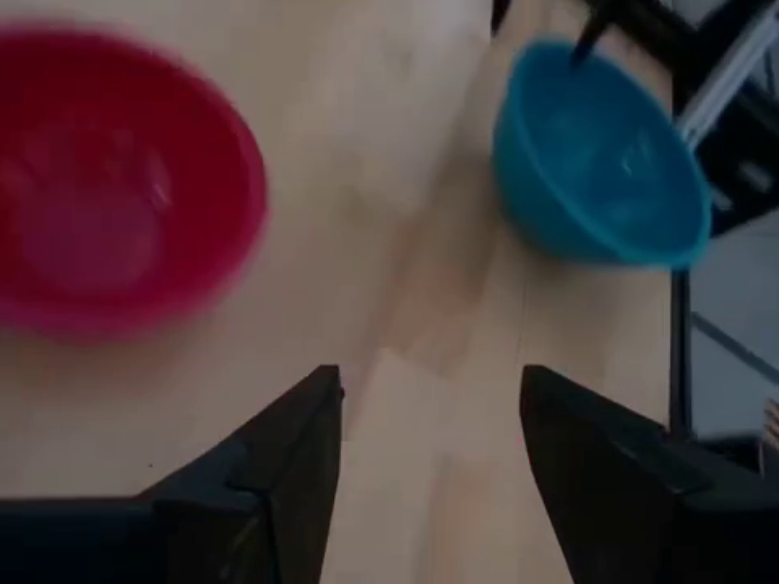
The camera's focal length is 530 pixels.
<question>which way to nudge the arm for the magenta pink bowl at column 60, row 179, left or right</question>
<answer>Left</answer>
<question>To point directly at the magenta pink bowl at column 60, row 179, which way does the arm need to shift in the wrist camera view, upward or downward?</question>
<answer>Up</answer>
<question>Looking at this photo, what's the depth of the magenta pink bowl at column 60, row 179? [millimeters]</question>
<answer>206mm</answer>
